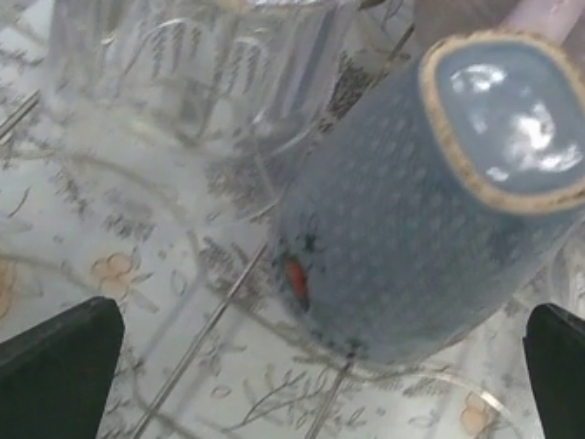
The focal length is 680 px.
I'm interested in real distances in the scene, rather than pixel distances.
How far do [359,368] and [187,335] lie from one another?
64 mm

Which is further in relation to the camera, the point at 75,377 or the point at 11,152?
the point at 11,152

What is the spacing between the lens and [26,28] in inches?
10.80

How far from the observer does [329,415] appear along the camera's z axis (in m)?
0.240

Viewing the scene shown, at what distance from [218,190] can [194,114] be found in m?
0.094

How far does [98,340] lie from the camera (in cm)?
14.1

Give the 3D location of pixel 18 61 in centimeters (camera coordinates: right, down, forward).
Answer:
(-10.6, -6.1, 26.7)

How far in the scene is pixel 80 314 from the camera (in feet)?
0.444

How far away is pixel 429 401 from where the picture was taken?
0.826 feet

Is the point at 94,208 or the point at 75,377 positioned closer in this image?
the point at 75,377

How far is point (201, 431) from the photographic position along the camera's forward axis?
227 millimetres

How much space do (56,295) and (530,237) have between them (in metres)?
0.163

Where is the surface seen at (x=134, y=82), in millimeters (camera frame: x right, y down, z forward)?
(-38, -33, 169)

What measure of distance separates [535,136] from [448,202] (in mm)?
24

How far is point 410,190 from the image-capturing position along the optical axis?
0.138 meters

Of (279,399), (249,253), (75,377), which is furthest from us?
(249,253)

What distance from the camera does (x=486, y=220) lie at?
0.131 metres

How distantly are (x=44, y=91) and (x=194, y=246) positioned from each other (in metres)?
0.084

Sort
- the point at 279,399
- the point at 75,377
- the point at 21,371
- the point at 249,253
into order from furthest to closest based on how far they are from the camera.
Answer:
1. the point at 249,253
2. the point at 279,399
3. the point at 75,377
4. the point at 21,371

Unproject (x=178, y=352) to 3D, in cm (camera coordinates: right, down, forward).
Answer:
(-3.9, 4.6, 23.6)

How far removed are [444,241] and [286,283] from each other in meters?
0.061

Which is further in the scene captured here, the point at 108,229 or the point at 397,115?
the point at 108,229

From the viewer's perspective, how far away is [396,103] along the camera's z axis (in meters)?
0.140
